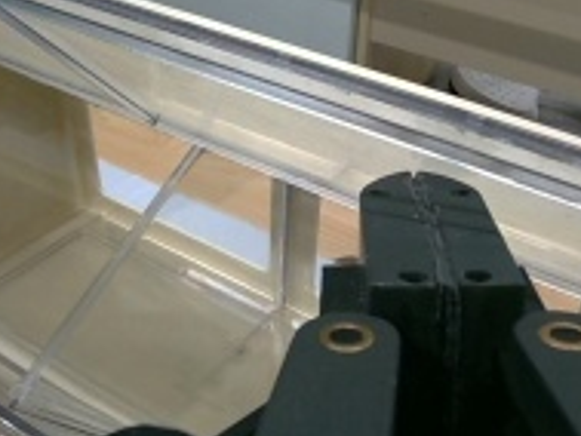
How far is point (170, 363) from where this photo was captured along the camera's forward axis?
281 millimetres

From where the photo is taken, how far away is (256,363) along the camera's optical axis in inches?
11.17

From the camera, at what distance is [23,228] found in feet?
1.09

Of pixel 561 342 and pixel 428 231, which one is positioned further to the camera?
pixel 428 231

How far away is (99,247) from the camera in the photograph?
342 mm

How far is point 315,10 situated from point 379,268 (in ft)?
5.41

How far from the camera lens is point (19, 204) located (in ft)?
1.07

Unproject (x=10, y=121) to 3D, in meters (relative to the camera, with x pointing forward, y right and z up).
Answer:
(0.307, -0.123, 0.043)

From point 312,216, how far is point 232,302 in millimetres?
62

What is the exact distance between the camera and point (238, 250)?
319 mm

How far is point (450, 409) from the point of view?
0.08 metres

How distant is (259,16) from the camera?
68.82 inches

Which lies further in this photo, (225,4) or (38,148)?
(225,4)

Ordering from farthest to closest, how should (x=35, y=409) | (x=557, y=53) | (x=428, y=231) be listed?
(x=557, y=53) → (x=35, y=409) → (x=428, y=231)

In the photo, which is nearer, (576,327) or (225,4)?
(576,327)

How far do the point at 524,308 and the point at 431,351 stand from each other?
0.01 m

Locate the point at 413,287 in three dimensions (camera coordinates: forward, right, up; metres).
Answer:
(0.080, 0.015, -0.008)

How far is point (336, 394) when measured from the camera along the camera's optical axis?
0.06 m

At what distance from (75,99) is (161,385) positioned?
0.15m

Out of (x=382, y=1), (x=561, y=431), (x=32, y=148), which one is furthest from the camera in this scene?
(x=382, y=1)

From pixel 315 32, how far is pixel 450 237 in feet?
5.44

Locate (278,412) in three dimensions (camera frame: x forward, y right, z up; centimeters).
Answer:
(6.1, -0.1, -1.7)

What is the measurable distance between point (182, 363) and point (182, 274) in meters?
0.05
